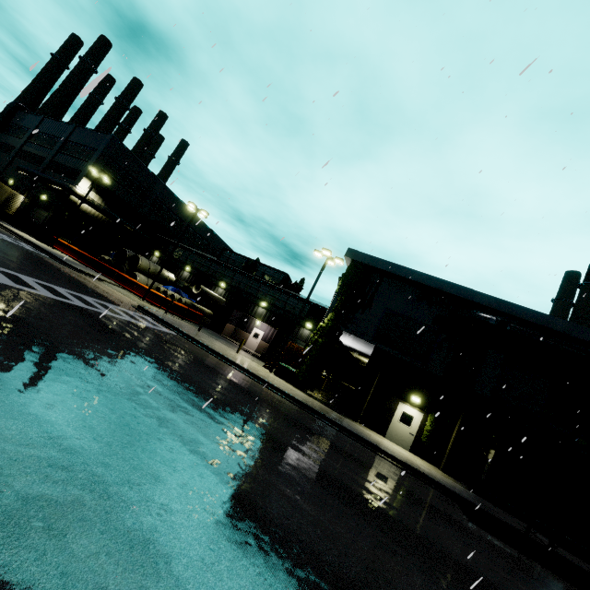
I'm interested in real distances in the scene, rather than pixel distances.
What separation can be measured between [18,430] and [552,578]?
14264 millimetres

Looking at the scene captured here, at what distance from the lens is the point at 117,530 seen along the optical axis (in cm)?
312

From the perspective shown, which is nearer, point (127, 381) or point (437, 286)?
point (127, 381)

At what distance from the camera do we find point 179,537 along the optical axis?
11.2ft

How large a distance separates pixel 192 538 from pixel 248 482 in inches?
79.5

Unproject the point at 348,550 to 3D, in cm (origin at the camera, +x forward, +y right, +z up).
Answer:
(490, 88, -425)

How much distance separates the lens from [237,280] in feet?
117

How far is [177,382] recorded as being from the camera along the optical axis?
9109 mm

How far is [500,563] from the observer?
7914 millimetres

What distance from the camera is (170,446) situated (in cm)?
526

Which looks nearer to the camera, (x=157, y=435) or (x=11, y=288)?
(x=157, y=435)

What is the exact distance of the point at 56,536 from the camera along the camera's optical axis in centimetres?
274

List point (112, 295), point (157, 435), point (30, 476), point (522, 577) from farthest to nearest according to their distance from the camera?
point (112, 295), point (522, 577), point (157, 435), point (30, 476)

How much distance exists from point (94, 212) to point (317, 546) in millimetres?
43627

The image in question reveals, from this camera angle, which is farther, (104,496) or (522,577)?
(522,577)

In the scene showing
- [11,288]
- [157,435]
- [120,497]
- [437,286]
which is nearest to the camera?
[120,497]

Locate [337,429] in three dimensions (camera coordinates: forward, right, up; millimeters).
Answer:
(14477, 2104, -6582)

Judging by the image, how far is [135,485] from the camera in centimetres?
389

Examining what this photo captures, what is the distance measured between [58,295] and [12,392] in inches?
388

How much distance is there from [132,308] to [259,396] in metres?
12.1

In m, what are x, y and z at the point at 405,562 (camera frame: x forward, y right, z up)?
(5.46, 2.04, -4.95)

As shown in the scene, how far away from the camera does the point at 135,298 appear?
25766 mm

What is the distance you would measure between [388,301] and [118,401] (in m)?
18.1
